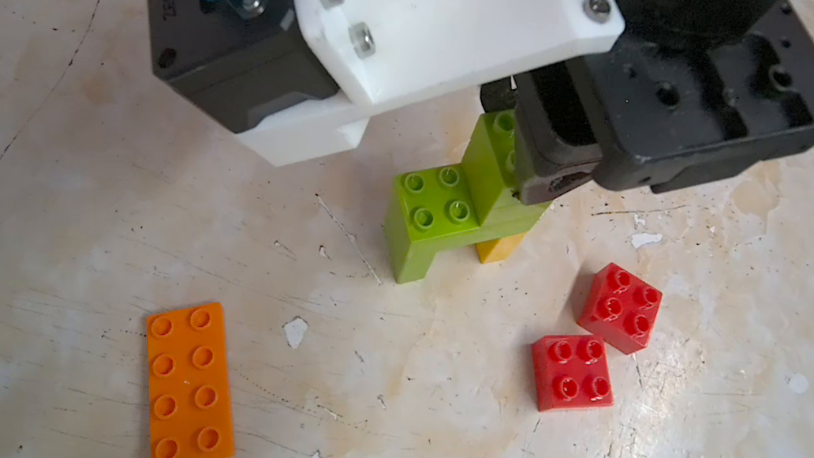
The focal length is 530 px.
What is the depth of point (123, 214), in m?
0.265
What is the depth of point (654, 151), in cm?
10.7
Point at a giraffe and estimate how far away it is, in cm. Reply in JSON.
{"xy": [430, 210], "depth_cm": 23.1}
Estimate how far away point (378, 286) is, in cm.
27.4
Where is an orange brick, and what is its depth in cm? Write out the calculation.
Position in the image: (189, 385)
Opposite edges: (147, 391), (229, 384)
Size in pixels = √((229 - 147)² + (391 - 384)²) = 82 px
Real size ≈ 3.4 cm
Depth = focal length × real size / size in pixels = 530 × 3.4 / 82 = 22.0 cm
